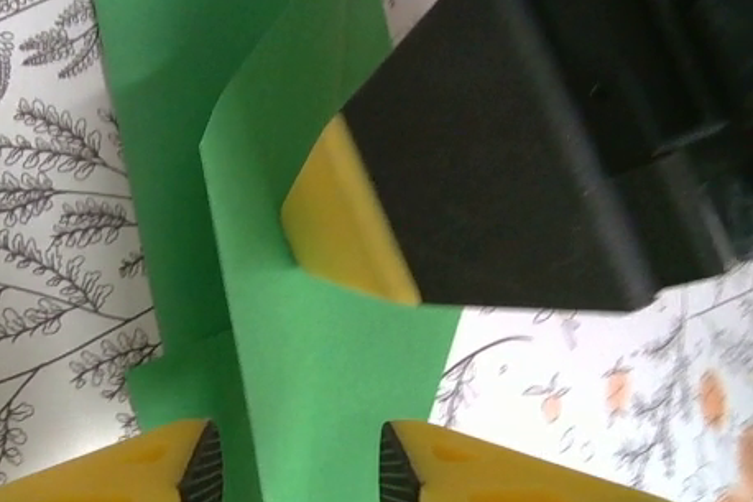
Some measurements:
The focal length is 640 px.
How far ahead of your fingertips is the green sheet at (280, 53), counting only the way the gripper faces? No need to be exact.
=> roughly 10 centimeters
